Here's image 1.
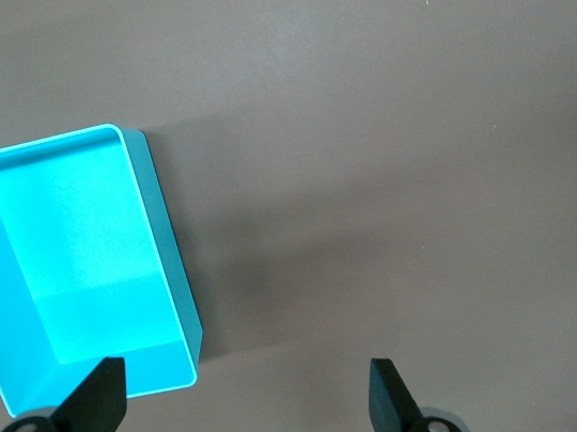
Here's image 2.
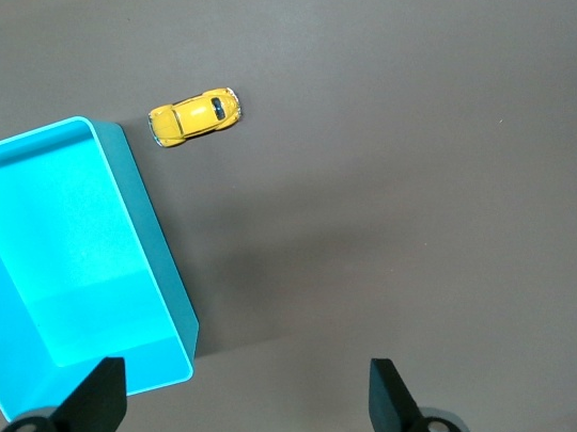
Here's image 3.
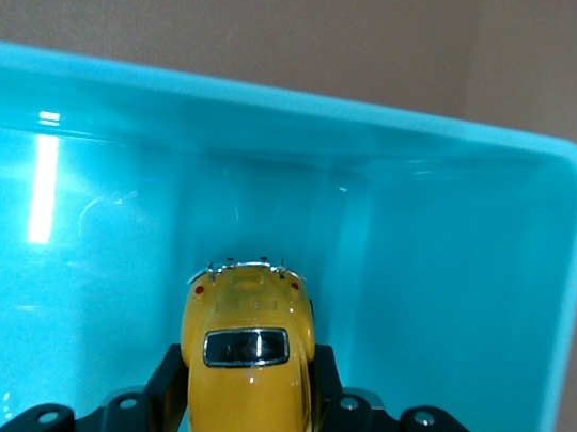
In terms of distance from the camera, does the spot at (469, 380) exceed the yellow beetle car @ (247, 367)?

yes

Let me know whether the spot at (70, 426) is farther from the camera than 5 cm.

yes

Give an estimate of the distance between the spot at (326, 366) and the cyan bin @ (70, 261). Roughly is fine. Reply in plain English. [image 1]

I get 39 cm.

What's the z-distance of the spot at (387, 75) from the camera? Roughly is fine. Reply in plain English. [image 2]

It's 50 cm away.

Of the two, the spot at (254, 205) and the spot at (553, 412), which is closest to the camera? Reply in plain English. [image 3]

Pretty sure it's the spot at (553, 412).

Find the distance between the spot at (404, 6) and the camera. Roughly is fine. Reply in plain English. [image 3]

19 cm from the camera.

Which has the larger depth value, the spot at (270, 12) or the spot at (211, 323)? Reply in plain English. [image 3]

The spot at (270, 12) is further.

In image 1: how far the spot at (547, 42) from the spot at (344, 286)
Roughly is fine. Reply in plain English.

Roughly 40 cm.

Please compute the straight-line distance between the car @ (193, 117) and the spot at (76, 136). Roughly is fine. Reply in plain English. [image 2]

Just about 15 cm.

